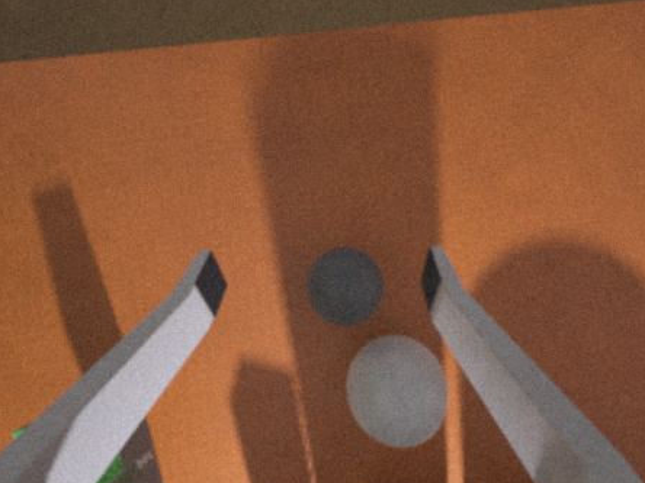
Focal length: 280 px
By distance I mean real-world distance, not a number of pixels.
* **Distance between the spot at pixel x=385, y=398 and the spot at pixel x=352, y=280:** 0.070 meters
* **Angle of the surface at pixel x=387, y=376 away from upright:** 53°
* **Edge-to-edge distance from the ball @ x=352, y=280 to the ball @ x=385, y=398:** 0.015 meters
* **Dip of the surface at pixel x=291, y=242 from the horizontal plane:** 0°
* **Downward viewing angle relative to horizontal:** 84°
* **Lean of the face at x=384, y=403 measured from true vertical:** 65°
